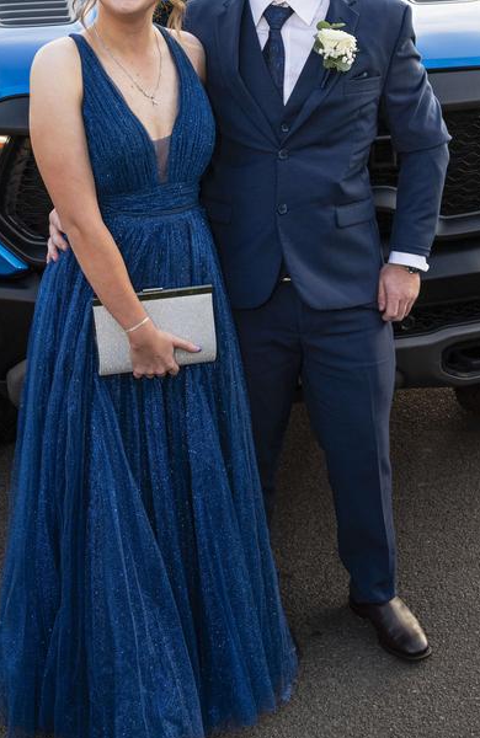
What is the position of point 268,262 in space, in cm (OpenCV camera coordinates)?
(6, -23, 235)

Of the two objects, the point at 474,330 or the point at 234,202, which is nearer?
the point at 234,202

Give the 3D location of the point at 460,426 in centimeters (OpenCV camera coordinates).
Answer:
(74, 19, 365)

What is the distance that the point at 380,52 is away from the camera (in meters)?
2.27

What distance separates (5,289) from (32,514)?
2.13 ft

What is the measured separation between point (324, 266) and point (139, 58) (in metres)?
0.60

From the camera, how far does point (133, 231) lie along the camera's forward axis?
7.26 ft

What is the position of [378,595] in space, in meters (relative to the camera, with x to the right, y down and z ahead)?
(0.34, 0.55, 2.67)

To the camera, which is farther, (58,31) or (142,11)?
(58,31)

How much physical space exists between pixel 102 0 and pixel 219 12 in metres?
0.34

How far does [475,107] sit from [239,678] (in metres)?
1.48

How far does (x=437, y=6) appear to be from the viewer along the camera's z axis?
2.95 meters

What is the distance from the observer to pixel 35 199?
2.71m

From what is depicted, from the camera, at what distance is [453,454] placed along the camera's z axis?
3492 millimetres

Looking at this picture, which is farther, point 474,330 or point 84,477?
point 474,330

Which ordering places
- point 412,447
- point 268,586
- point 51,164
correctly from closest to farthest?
point 51,164 < point 268,586 < point 412,447

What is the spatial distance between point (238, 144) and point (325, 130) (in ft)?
0.63

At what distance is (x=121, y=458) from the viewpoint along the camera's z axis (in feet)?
7.40

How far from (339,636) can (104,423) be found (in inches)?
35.0

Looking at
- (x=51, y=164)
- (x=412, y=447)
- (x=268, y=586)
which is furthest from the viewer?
(x=412, y=447)

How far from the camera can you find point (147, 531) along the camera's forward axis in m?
2.28

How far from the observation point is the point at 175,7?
7.50ft

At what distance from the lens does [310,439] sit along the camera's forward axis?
3.65 meters
